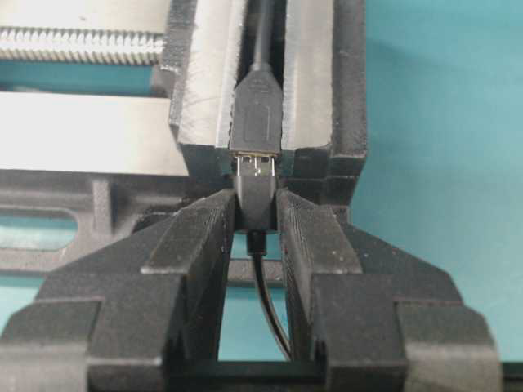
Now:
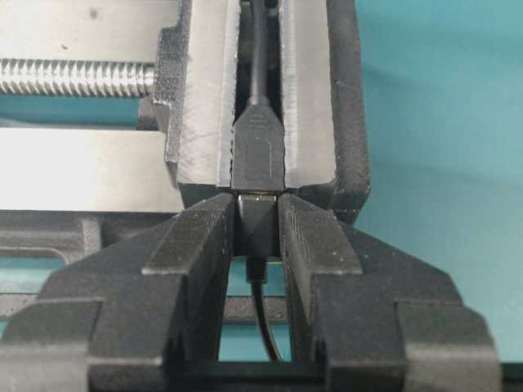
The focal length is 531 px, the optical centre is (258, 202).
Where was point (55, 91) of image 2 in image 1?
[70, 58]
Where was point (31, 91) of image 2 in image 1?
[48, 58]
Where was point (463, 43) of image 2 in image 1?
[471, 19]
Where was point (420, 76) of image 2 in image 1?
[427, 50]
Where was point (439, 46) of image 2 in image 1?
[446, 22]
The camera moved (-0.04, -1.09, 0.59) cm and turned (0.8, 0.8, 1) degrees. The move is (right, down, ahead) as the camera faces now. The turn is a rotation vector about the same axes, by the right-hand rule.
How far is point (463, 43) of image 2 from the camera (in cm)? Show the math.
Same point in image 1: (471, 19)
Lens distortion: small
With the camera's turn undone = (471, 19) rotated by (-0.8, -0.8, -1) degrees = (458, 25)
Parallax in y = 25 - 43 = -18 px
Pixels from centre = 25 - 202 = -177 px
Depth = (focal length × move down - pixels from centre × move ahead) / parallax = (531 × (-1.09) - (-177) × 0.59) / (-18) = (-578.79 - (-104.43)) / (-18) = -474.36 / (-18) = 26.4 cm
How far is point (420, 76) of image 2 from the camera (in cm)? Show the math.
Same point in image 1: (427, 50)
Lens distortion: small
With the camera's turn undone = (427, 50) rotated by (-0.8, -0.8, -1) degrees = (416, 56)
Parallax in y = 56 - 76 = -20 px
Pixels from centre = 56 - 202 = -146 px
Depth = (focal length × move down - pixels from centre × move ahead) / parallax = (531 × (-1.09) - (-146) × 0.59) / (-20) = (-578.79 - (-86.14)) / (-20) = -492.65 / (-20) = 24.6 cm
